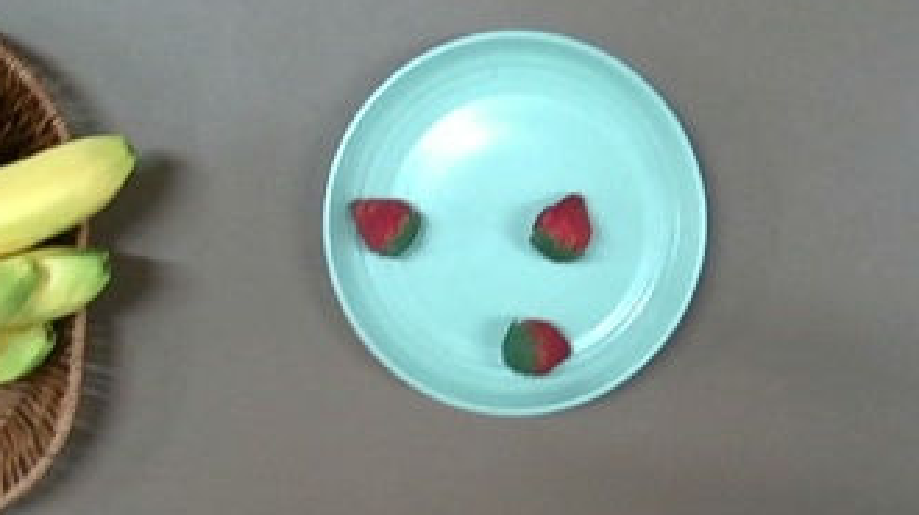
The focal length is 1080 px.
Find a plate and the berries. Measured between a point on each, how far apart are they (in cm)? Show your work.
Plate: at (441, 126), depth ≈ 57.3 cm
Berries: at (382, 229), depth ≈ 56.2 cm
Gap across the image ≈ 6.3 cm
Depth gap = 57.3 − 56.2 = 1.1 cm
Straight-line distance = √(gap across the image² + depth gap²) = √(6.3² + 1.1²) = 6.4 cm
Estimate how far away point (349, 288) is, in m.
0.571
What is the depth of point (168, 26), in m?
0.573
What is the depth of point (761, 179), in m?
0.579
